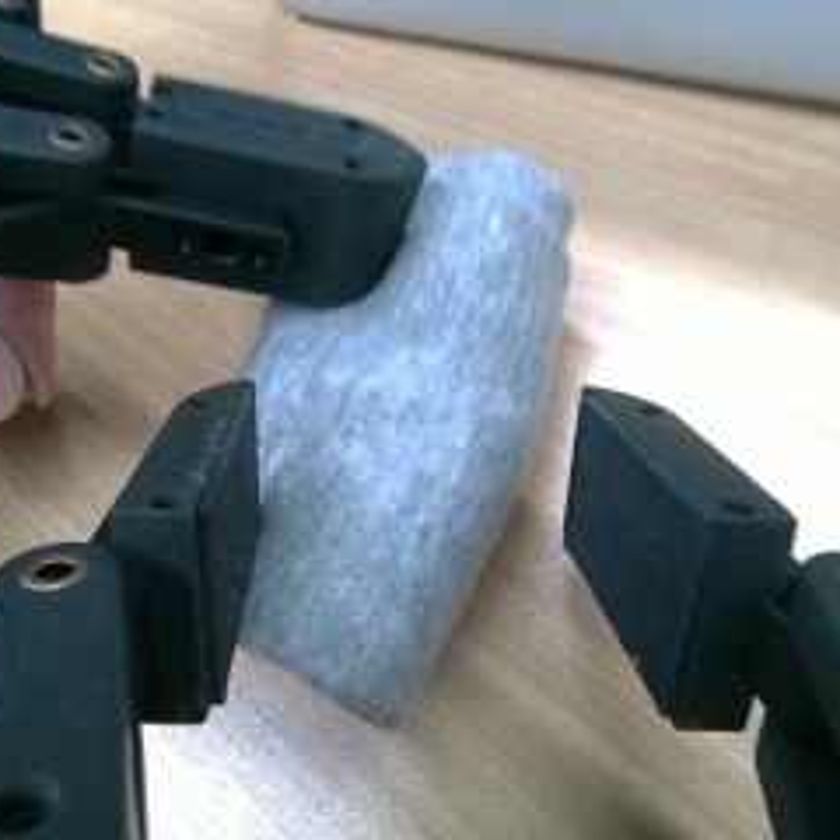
What's the span of the grey cloth at (400, 376) along its longest direction (cm)?
Answer:
8.0 centimetres
Grasp planning: width of the grey cloth at (400, 376) (cm)?
Answer:
4.4 centimetres
